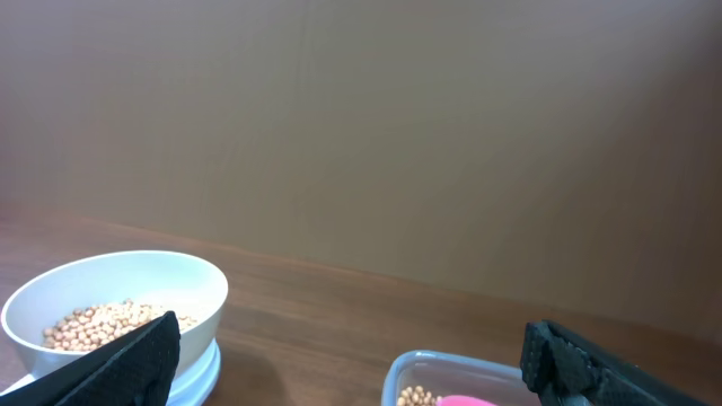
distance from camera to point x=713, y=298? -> 0.581 meters.
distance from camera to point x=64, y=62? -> 0.644 meters.
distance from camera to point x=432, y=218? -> 0.616 meters.
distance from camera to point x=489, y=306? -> 0.603 meters.
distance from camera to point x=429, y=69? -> 0.558 meters.
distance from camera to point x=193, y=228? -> 0.688 meters.
